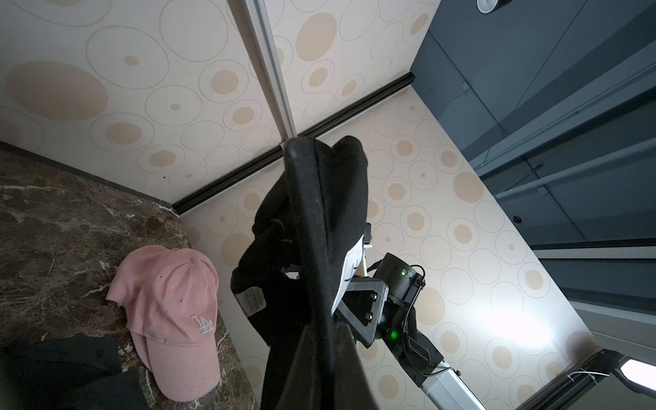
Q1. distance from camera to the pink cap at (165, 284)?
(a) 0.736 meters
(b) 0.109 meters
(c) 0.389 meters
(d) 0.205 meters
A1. c

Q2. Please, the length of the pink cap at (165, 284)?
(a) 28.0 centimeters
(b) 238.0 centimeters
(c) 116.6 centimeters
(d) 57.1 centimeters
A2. a

